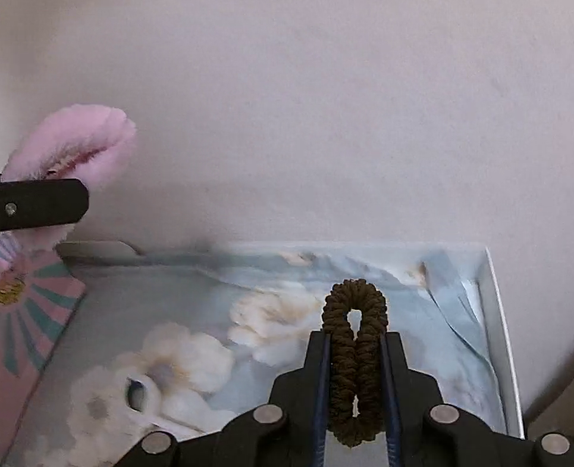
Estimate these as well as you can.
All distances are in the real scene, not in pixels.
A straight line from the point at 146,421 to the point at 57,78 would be 338 mm long.
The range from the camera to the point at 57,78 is 304 mm.
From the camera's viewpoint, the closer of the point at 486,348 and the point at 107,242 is the point at 486,348.
